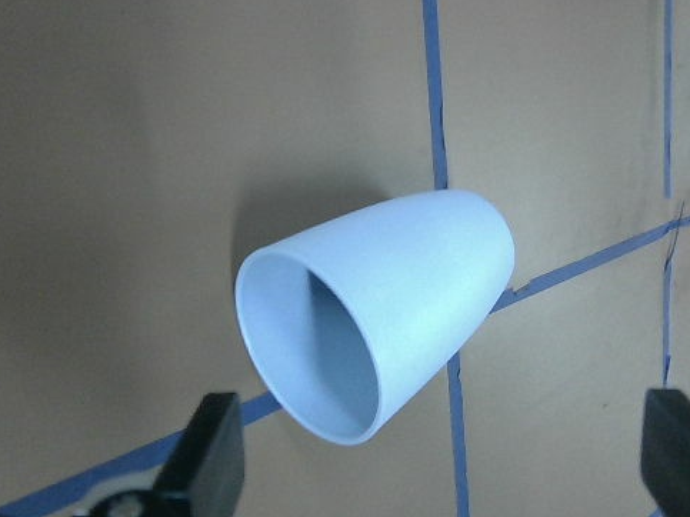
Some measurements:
How far into the scene is the spot at pixel (x=506, y=44), counting from the camera?
1) 16.6 centimetres
2) 24.4 centimetres
3) 52.7 centimetres
4) 35.9 centimetres
4)
Out of the spot at pixel (x=66, y=159) and the spot at pixel (x=457, y=402), which is closer in?
1) the spot at pixel (x=457, y=402)
2) the spot at pixel (x=66, y=159)
2)
What depth would a depth sensor at the camera report for the spot at pixel (x=82, y=382)?
1) 13.9 centimetres
2) 7.9 centimetres
3) 24.4 centimetres
4) 4.5 centimetres
3)
I need to know: is the spot at pixel (x=353, y=130) nearer the camera than the spot at pixel (x=62, y=96) is?
1) Yes
2) No
2)
